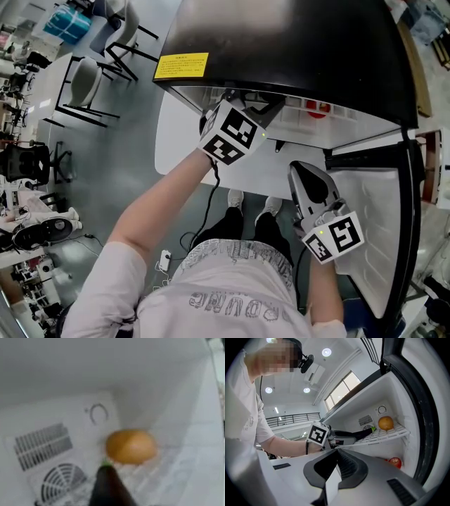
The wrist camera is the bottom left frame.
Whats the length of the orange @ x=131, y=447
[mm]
83 mm.
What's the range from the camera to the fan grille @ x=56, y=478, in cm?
20.5 cm.
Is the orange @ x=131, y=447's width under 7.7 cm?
Yes.
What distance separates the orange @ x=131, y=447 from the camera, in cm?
22.8 cm.
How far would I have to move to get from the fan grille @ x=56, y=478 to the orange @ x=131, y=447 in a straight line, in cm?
12.2 cm.
